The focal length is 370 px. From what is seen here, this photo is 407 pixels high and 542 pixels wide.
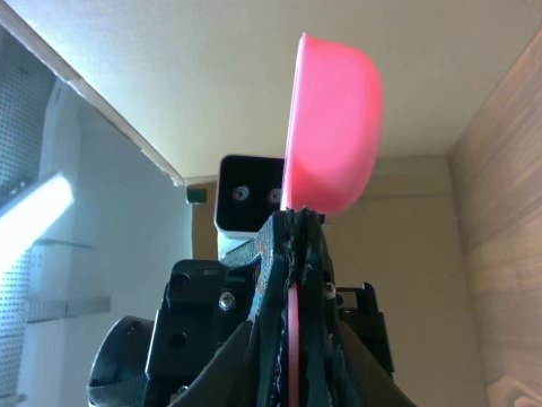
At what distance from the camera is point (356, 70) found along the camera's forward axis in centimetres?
12.8

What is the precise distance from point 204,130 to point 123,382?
0.68 metres

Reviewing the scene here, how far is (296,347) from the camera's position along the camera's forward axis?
84 millimetres

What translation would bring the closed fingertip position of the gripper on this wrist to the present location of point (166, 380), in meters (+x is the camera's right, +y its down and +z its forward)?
(-0.047, 0.035, 0.053)

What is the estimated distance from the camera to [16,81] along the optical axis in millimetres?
2168

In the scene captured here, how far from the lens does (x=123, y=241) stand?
2.49 meters

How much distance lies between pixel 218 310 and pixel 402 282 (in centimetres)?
86.9

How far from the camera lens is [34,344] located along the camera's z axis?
6.927 feet

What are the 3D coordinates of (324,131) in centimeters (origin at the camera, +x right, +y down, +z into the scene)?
(1.8, -2.4, 12.1)

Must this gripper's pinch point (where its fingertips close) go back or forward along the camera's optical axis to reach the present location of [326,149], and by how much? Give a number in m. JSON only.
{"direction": "forward", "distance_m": 0.025}

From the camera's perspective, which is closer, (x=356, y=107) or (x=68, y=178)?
(x=356, y=107)

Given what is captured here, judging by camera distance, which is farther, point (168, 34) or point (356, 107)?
point (168, 34)

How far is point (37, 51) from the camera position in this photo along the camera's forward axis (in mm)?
598

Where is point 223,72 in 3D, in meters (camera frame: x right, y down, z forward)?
(-0.081, -0.225, 0.637)

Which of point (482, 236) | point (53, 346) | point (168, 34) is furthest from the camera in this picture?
point (53, 346)

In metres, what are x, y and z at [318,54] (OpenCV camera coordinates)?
(0.017, -0.053, 0.130)

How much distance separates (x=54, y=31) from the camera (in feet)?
1.81

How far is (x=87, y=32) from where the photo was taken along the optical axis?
553mm

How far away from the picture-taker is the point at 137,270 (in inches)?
96.09

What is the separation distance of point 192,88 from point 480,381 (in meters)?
0.93

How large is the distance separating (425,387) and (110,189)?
231.0cm

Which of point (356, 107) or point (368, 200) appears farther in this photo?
point (368, 200)

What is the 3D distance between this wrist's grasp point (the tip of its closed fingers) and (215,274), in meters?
0.08

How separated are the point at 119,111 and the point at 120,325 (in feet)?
2.05

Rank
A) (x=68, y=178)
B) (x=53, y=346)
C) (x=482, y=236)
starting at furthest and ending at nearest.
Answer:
1. (x=68, y=178)
2. (x=53, y=346)
3. (x=482, y=236)

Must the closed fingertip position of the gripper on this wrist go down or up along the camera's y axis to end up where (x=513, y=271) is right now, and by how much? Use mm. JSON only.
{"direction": "down", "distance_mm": 96}

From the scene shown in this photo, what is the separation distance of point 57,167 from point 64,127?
0.29 metres
